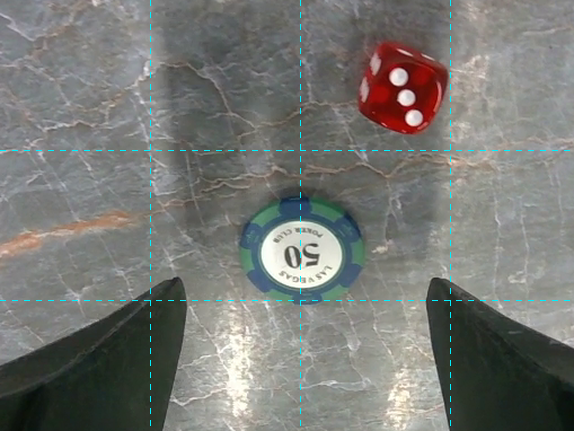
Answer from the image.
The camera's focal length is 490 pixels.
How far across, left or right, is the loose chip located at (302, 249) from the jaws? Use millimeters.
1 mm to the left.
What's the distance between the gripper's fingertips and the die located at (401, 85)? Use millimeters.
68 mm.
